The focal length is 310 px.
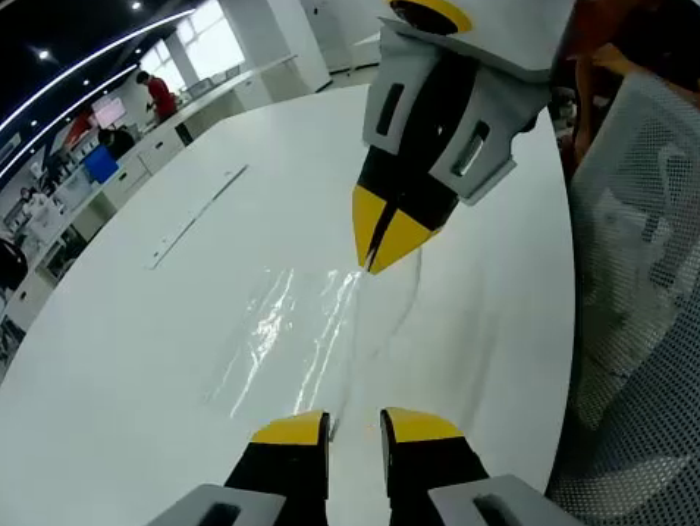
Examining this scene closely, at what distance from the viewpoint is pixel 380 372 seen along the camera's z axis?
231mm

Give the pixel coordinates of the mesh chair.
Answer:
(693,354)

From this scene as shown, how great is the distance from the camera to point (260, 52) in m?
3.709

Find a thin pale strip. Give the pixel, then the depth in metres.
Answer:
(197,215), 0.535 metres

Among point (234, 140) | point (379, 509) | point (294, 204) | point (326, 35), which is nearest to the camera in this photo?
point (379, 509)

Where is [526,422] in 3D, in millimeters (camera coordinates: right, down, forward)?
(119, 106, 165)

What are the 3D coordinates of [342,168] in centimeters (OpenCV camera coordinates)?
(-1.1, -14.9, 47.5)

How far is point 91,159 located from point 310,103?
6.253 feet

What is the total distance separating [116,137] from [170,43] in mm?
3375

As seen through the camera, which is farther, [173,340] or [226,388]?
[173,340]

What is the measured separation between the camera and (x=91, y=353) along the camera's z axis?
370mm

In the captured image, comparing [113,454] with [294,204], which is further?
[294,204]

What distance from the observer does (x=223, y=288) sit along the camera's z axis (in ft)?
1.192

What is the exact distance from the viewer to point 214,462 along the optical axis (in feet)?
0.689

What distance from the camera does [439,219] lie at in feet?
0.467

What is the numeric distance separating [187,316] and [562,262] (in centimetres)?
42.1

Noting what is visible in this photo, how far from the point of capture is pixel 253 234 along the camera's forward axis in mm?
426

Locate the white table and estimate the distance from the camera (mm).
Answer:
(135, 398), 282 mm

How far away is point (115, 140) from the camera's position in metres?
2.802

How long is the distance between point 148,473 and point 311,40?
4944 millimetres

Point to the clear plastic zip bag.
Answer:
[297,340]
